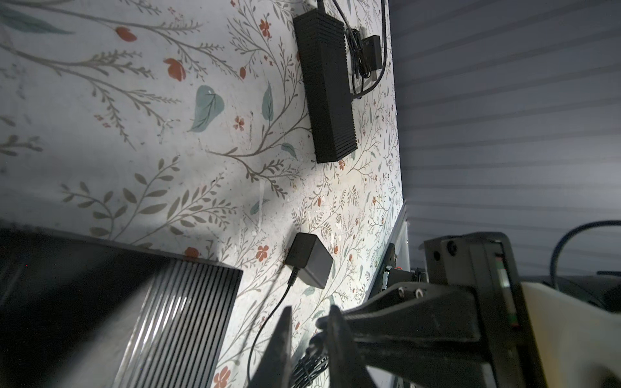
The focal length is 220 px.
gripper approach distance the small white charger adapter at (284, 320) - Small white charger adapter not visible
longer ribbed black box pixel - (326, 84)
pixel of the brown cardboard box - No brown cardboard box in this image
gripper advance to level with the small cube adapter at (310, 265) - 0.097 m
